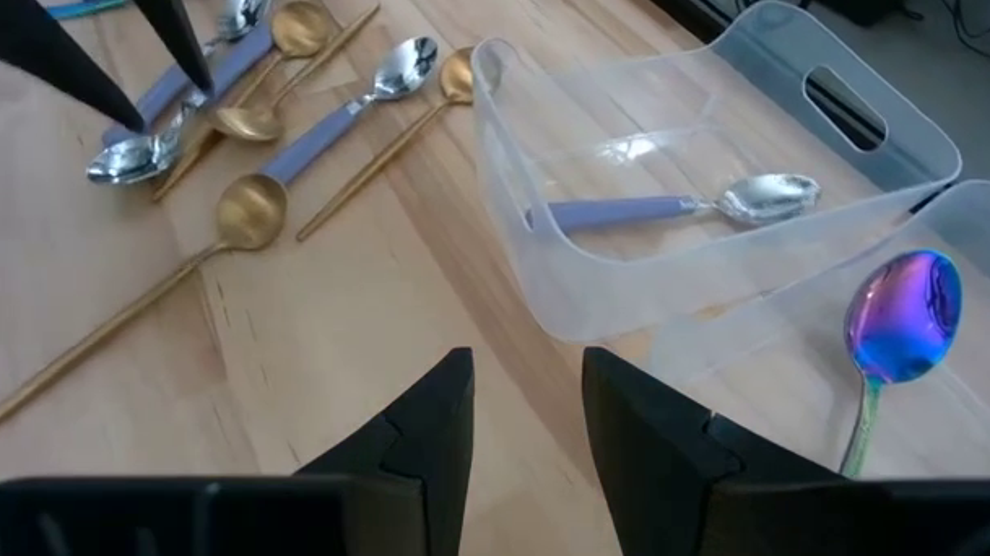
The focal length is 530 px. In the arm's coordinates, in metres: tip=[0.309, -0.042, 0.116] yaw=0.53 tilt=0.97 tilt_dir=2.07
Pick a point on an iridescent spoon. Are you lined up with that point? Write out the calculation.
Iridescent spoon: at (906, 312)
Where the gripper would land if lowered straight down: (495, 497)
Gap right in the image ≈ 0.180 m
Gap up in the image ≈ 0.071 m
Image right, in the arm's axes = (cos(yaw), sin(yaw)) = (cos(0.53), sin(0.53)) = (0.863, 0.506)
Image up, in the arm's axes = (-sin(yaw), cos(yaw)) = (-0.506, 0.863)
Move = gap right * image right + gap up * image up = 0.180 * (0.863, 0.506) + 0.071 * (-0.506, 0.863) = (0.119, 0.152) m
New position = tip + move = (0.309, -0.042) + (0.119, 0.152) = (0.428, 0.110) m
Length of the move = sqrt(0.119^2 + 0.152^2) = 0.193 m
Lined up (within 0.02 m)? 0.193 >= 0.02, so no
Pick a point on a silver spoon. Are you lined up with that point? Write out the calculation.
Silver spoon: at (763, 195)
Where the gripper would land if lowered straight down: (495, 497)
Gap right in the image ≈ 0.148 m
Gap up in the image ≈ 0.156 m
Image right, in the arm's axes = (cos(yaw), sin(yaw)) = (cos(0.53), sin(0.53)) = (0.863, 0.506)
Image up, in the arm's axes = (-sin(yaw), cos(yaw)) = (-0.506, 0.863)
Move = gap right * image right + gap up * image up = 0.148 * (0.863, 0.506) + 0.156 * (-0.506, 0.863) = (0.049, 0.210) m
New position = tip + move = (0.309, -0.042) + (0.049, 0.210) = (0.358, 0.168) m
Length of the move = sqrt(0.049^2 + 0.210^2) = 0.216 m
Lined up (within 0.02 m)? 0.216 >= 0.02, so no
